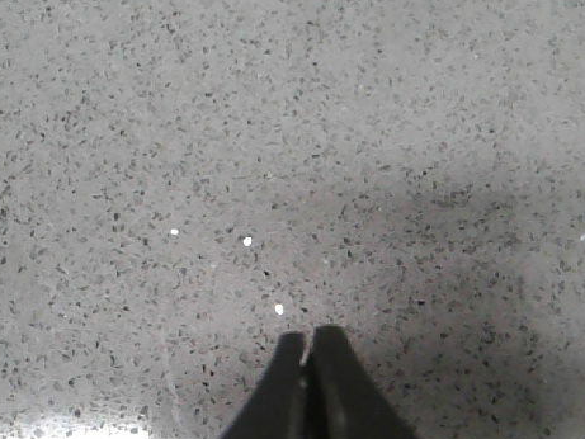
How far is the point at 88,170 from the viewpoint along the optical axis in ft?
0.801

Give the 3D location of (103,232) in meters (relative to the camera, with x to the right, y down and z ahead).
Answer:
(-0.071, 0.005, 0.239)

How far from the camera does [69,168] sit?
24.4 centimetres

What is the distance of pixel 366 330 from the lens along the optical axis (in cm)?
23.5

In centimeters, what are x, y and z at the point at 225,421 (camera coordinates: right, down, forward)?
(-2.4, 7.3, 22.7)

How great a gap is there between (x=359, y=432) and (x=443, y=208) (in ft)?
0.580

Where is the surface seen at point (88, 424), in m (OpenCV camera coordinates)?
(-0.072, 0.072, 0.226)

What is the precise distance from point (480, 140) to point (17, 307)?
7.43 inches

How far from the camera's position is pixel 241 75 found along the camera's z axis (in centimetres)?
25.4

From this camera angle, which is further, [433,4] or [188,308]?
[433,4]

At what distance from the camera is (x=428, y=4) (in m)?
0.263

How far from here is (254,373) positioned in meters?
0.231

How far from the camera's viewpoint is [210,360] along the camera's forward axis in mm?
231

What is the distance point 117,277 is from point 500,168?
6.12 inches

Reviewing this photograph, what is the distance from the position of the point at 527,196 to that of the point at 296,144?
0.094 metres

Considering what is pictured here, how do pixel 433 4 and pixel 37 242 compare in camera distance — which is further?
pixel 433 4

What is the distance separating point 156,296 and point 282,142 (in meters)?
0.076

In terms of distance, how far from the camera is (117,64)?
25.3cm

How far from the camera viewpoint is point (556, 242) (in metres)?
0.244

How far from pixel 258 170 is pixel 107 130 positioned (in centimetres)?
6.1

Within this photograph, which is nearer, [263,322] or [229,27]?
[263,322]
